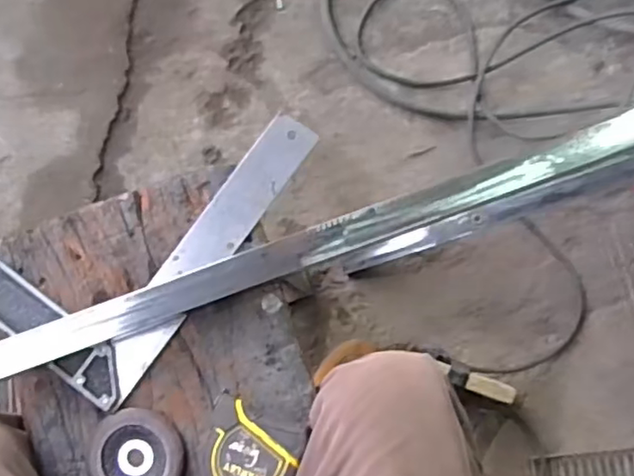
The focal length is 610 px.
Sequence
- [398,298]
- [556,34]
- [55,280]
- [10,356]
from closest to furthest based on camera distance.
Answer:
[10,356] → [55,280] → [398,298] → [556,34]

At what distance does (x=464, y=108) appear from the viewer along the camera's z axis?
98.3cm

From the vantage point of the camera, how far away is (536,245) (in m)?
0.958

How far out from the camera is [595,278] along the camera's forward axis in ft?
3.146

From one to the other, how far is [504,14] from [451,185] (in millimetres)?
594

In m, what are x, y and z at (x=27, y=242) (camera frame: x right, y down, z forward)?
(-0.262, 0.004, 0.526)

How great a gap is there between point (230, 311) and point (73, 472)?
0.192m

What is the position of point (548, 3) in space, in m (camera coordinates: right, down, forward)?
(0.335, -0.341, 1.033)

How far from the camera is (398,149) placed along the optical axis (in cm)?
97.6

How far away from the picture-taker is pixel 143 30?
1.018 meters

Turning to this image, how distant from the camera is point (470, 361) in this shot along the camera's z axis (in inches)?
36.25

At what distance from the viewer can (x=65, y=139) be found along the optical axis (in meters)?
0.958

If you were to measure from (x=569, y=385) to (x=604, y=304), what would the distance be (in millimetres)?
128

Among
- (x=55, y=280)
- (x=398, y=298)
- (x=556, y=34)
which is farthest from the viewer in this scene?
(x=556, y=34)

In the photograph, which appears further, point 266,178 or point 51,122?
point 51,122

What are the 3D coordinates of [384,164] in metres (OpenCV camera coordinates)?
(0.095, -0.105, 0.970)

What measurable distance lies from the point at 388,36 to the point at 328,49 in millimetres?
94

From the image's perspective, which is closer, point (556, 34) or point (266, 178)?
point (266, 178)

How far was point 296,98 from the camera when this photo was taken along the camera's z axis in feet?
3.241

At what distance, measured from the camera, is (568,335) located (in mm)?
935

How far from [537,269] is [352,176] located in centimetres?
29.9

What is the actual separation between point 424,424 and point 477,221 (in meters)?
0.506

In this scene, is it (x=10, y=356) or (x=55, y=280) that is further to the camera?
(x=55, y=280)
